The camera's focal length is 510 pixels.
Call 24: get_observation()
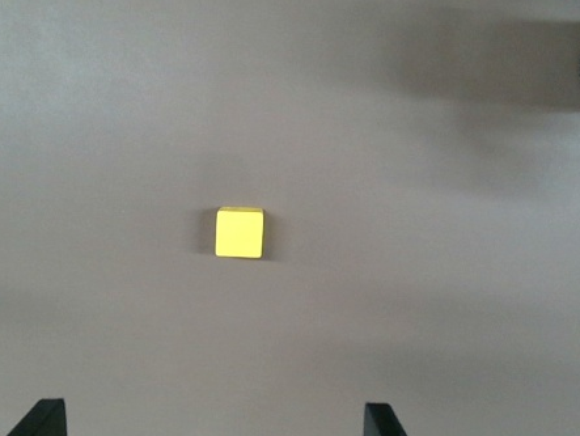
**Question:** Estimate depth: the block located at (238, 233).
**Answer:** about 54.1 cm

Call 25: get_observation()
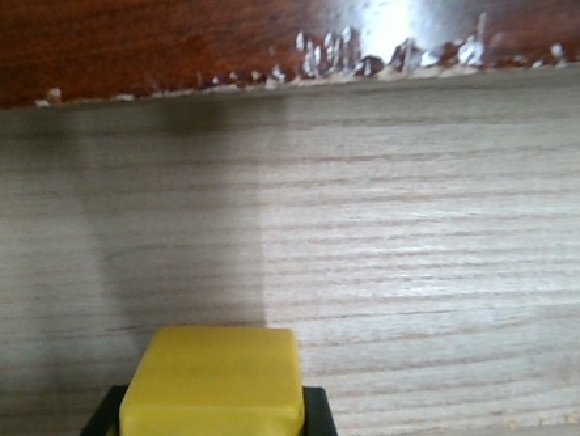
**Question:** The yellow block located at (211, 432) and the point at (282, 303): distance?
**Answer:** about 8.0 cm

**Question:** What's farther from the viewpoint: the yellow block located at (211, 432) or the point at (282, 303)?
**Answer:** the point at (282, 303)

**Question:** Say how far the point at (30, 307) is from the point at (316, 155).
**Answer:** about 12.9 cm

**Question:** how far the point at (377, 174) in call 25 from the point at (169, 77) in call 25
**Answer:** about 11.1 cm

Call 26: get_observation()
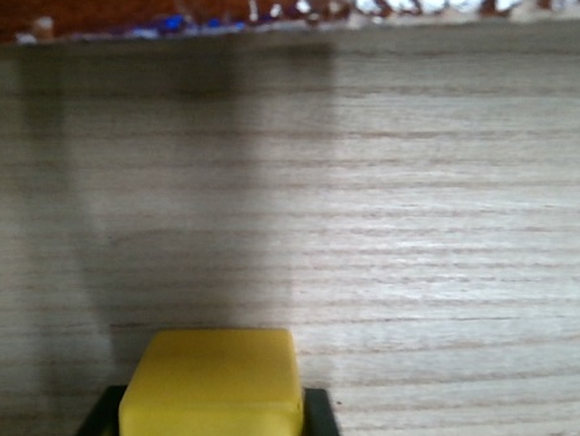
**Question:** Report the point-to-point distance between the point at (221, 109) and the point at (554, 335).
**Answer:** about 13.9 cm

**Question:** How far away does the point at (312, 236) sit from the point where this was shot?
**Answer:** about 17.0 cm

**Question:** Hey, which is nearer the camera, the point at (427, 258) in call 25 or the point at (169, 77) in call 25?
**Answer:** the point at (169, 77) in call 25

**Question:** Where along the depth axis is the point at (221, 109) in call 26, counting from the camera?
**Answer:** about 15.9 cm

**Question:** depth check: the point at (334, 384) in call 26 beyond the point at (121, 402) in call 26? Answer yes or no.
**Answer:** yes

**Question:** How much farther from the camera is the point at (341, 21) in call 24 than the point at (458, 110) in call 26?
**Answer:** 40.7 cm

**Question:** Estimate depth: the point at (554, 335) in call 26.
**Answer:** about 18.3 cm

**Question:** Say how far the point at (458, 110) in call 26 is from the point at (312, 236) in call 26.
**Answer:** about 6.1 cm

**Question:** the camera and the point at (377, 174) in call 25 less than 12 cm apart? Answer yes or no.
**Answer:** no

